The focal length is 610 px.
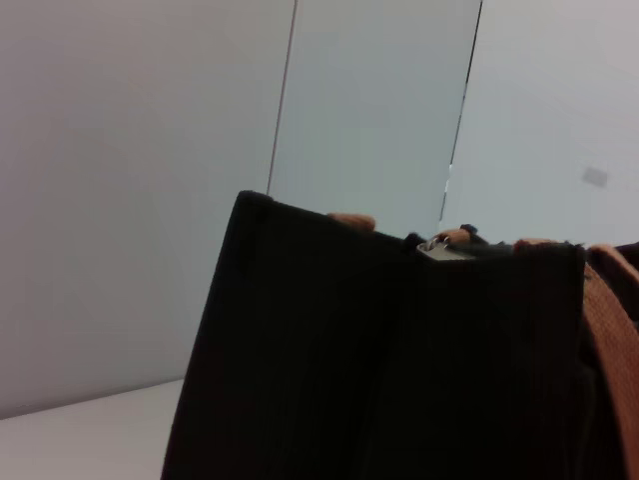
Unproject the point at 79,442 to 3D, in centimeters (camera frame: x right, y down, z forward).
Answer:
(-16.0, 13.7, 42.2)

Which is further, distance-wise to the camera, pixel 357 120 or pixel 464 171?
pixel 464 171

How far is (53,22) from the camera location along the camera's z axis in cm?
39.8

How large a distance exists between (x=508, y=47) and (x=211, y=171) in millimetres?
544

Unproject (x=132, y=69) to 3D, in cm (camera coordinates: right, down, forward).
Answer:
(-13.3, -12.8, 45.2)

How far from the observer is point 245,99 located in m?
0.55

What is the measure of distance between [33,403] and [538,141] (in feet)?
2.32

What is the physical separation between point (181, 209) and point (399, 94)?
36.3cm

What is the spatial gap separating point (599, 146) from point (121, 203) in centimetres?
63.6

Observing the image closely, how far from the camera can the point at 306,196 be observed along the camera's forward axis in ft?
2.14

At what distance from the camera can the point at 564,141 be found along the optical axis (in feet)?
2.75

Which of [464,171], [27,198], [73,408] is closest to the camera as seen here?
[27,198]

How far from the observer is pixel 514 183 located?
87.4 cm

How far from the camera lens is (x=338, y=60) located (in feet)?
2.12

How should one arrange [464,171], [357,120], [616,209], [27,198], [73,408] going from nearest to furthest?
1. [27,198]
2. [73,408]
3. [357,120]
4. [616,209]
5. [464,171]

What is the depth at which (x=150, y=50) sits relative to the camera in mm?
460

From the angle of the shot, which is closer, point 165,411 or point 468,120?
point 165,411

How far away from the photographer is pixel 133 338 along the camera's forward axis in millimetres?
513

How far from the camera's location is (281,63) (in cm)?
57.6

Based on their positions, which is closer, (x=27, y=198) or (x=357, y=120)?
(x=27, y=198)

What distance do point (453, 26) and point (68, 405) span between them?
673mm

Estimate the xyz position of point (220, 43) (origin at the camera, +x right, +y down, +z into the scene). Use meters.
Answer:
(-0.078, -0.167, 0.512)

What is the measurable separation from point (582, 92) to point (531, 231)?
7.76 inches
